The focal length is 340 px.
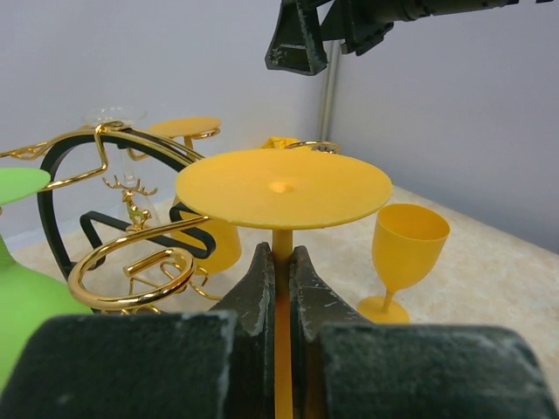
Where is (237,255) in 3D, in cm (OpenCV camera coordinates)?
(-5.7, 5.5, 41.5)

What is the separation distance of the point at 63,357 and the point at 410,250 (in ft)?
1.247

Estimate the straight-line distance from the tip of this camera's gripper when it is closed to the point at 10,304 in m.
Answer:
0.182

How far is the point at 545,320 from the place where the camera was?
0.499 m

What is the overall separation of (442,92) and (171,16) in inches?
22.90

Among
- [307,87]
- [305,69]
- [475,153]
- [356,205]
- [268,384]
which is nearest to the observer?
[268,384]

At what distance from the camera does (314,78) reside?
0.930 m

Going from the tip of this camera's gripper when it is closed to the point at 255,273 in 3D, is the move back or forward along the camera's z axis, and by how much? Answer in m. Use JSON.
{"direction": "back", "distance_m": 0.041}

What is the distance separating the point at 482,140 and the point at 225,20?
593mm

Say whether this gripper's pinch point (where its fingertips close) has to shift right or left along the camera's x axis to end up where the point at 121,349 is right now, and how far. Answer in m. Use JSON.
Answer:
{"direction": "left", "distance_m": 0.016}

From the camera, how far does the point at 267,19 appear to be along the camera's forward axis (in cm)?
75.0

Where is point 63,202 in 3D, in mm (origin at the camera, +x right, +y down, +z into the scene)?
(-401, -14, 614)

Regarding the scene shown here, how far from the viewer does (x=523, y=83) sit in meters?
0.644

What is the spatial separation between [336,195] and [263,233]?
21.25 inches

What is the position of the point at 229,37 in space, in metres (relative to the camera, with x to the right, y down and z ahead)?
(-0.114, -0.358, 0.706)

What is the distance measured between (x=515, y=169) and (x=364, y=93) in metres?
0.400

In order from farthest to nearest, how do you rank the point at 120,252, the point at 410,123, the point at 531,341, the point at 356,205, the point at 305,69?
the point at 410,123
the point at 120,252
the point at 531,341
the point at 305,69
the point at 356,205

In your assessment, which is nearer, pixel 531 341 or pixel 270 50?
pixel 270 50

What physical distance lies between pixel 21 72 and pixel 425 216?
0.608 meters

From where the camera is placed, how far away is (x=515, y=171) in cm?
70.0

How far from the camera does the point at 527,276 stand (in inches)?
22.95

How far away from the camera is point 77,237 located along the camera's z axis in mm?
595

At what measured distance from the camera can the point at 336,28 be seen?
307mm

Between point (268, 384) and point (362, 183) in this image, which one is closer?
point (268, 384)

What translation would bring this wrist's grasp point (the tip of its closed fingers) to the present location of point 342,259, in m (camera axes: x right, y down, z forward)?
(0.101, 0.067, 0.442)

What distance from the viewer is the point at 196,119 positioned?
371mm

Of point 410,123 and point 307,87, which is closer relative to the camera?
point 410,123
